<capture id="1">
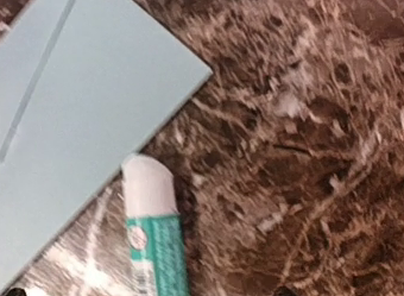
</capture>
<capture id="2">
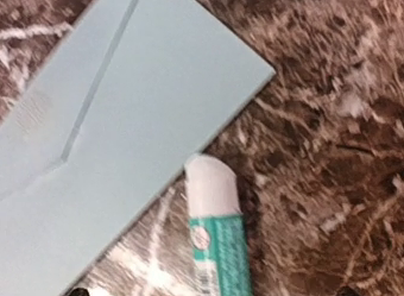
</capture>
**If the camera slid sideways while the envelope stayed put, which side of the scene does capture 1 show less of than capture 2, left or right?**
left

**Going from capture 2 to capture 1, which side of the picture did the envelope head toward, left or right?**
left

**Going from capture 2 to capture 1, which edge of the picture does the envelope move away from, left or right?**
right

